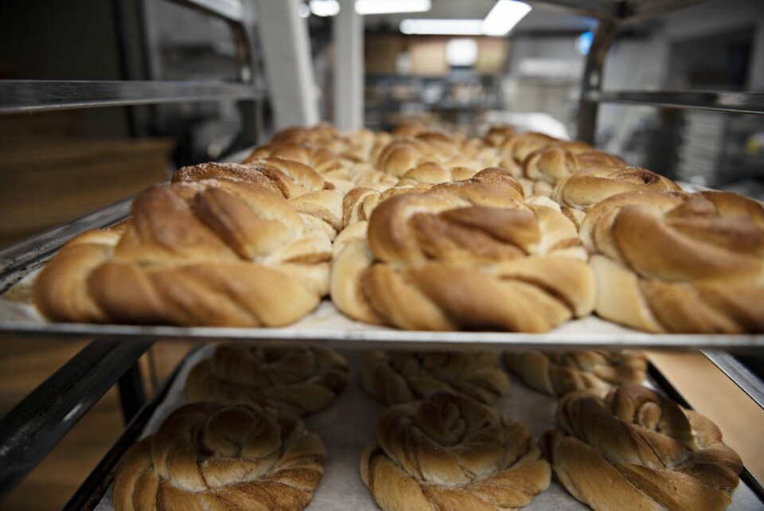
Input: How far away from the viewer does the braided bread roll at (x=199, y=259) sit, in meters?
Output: ~0.257 m
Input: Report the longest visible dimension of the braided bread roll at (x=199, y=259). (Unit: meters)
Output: ~0.136 m
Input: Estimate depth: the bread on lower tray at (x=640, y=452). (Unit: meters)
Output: ~0.330 m
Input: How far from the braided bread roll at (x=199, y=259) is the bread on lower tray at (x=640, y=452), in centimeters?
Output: ~25.9 cm
